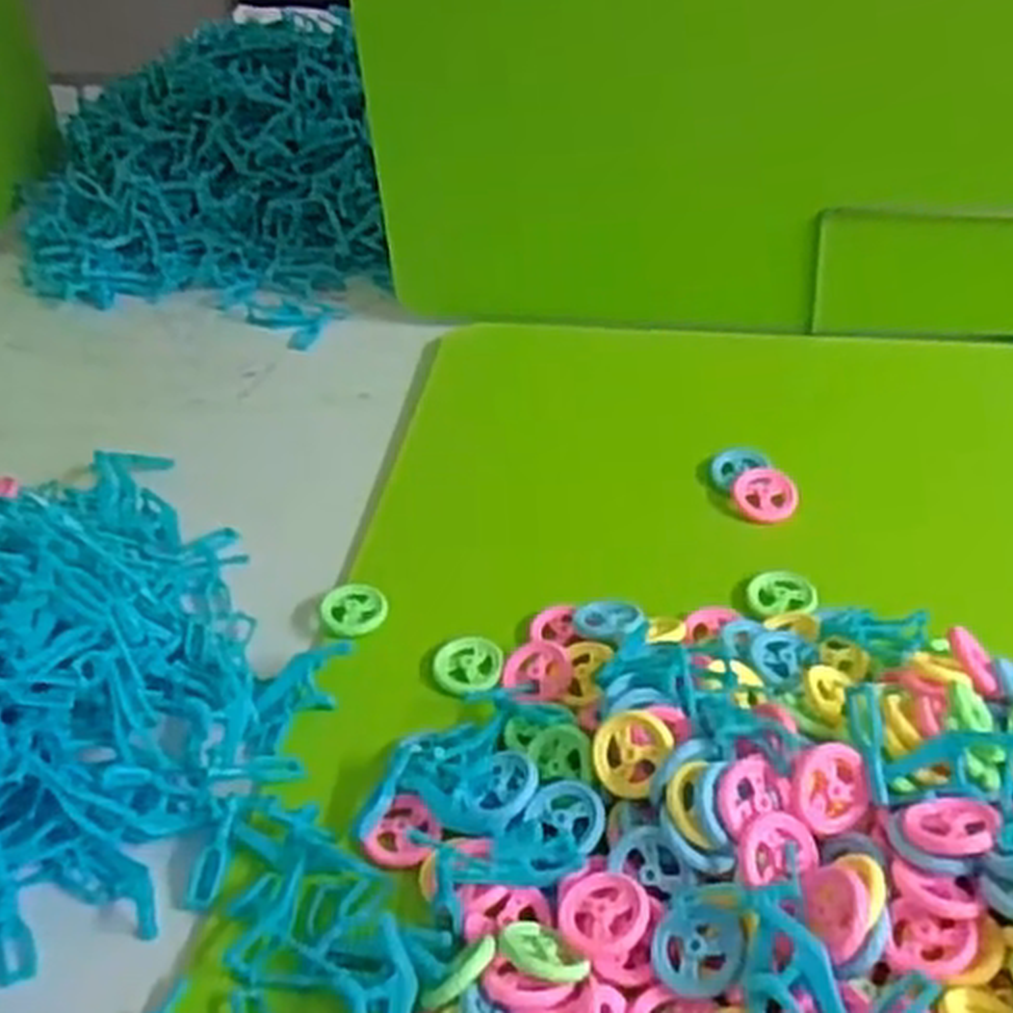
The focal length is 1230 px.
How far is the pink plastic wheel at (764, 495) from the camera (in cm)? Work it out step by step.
Opposite edges: (729, 496), (800, 496)
True size: about 3.3 cm
Size in pixels = 800 - 729 = 71 px
Distance from the camera = focal length * true size / size in pixels = 1230 * 3.3 / 71 = 57.2 cm
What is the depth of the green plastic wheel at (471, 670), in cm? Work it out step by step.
Opposite edges: (429, 664), (503, 664)
True size: about 3.1 cm
Size in pixels = 503 - 429 = 74 px
Distance from the camera = focal length * true size / size in pixels = 1230 * 3.1 / 74 = 51.5 cm
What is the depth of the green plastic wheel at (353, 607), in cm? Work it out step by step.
Opposite edges: (317, 610), (389, 610)
True size: about 3.2 cm
Size in pixels = 389 - 317 = 72 px
Distance from the camera = focal length * true size / size in pixels = 1230 * 3.2 / 72 = 54.7 cm
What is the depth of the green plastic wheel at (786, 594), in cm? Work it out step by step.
Opposite edges: (744, 598), (816, 588)
True size: about 3.1 cm
Size in pixels = sqrt((816 - 744)^2 + (598 - 588)^2) = 73 px
Distance from the camera = focal length * true size / size in pixels = 1230 * 3.1 / 73 = 52.2 cm
